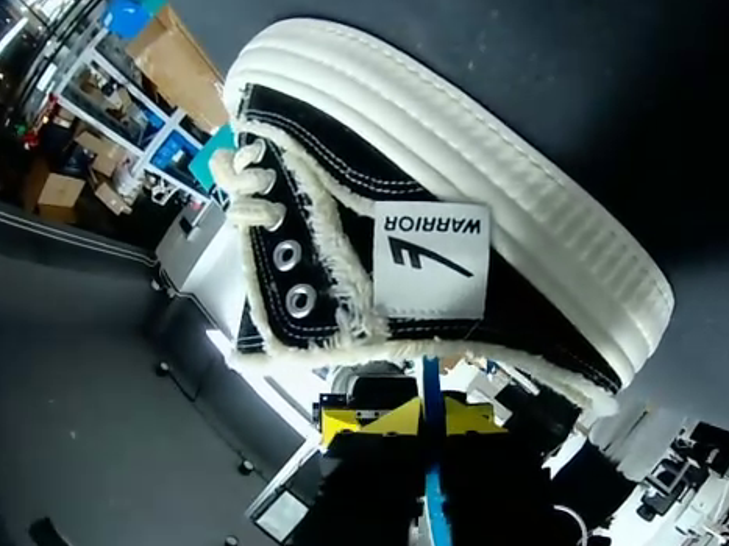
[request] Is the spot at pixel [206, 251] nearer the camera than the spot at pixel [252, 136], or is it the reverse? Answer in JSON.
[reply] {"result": "spot at pixel [252, 136]"}
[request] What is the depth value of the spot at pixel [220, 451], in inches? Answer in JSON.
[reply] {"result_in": 116.5}
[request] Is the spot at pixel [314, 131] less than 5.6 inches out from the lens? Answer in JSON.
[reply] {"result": true}
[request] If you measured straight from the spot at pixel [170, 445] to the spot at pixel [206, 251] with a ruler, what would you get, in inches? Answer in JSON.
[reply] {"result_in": 82.4}
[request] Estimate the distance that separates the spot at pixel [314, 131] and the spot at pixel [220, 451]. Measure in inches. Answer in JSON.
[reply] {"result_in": 150.4}
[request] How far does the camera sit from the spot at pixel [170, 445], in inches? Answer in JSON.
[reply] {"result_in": 101.0}
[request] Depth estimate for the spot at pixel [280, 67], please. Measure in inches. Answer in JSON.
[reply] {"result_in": 4.5}
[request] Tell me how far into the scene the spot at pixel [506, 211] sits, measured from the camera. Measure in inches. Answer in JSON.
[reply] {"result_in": 3.5}
